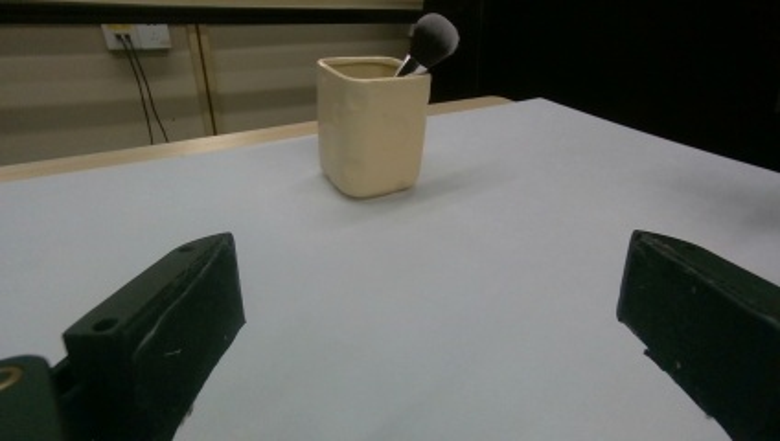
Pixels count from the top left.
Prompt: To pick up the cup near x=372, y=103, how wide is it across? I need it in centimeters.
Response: 9.4 centimeters wide.

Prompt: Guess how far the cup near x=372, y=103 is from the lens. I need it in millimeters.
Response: It's roughly 314 millimeters from the lens.

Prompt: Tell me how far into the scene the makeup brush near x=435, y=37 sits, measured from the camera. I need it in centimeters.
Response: That's 31.1 centimeters.

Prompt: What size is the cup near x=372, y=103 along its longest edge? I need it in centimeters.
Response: close to 13.3 centimeters

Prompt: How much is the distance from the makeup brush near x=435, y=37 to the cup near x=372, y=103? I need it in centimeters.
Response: The distance is about 7.1 centimeters.

